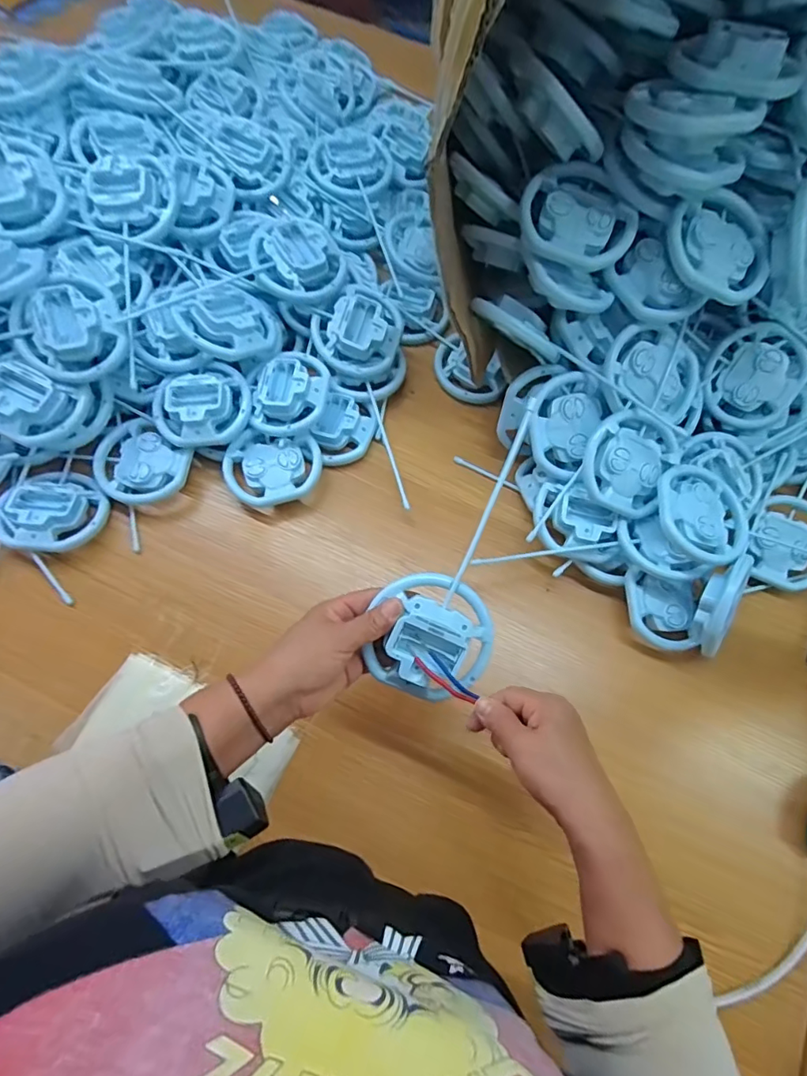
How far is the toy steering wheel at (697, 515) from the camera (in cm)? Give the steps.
Edge pixels: (702, 468), (702, 563)
True size ≈ 9.2 cm
Size in pixels = 563 − 468 = 95 px
Focal length ≈ 510 px
Distance from the camera = focal length × true size ÷ size in pixels = 510 × 9.2 ÷ 95 = 49.4 cm
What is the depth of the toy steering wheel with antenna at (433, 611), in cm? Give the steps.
Edge pixels: (527, 406), (474, 704)
True size ≈ 23.5 cm
Size in pixels = √((527 − 474)² + (704 − 406)²) = 303 px
Distance from the camera = focal length × true size ÷ size in pixels = 510 × 23.5 ÷ 303 = 39.6 cm
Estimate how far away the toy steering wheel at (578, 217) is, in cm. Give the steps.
Edge pixels: (520, 217), (638, 217)
True size ≈ 10.6 cm
Size in pixels = 638 − 520 = 118 px
Distance from the camera = focal length × true size ÷ size in pixels = 510 × 10.6 ÷ 118 = 45.8 cm
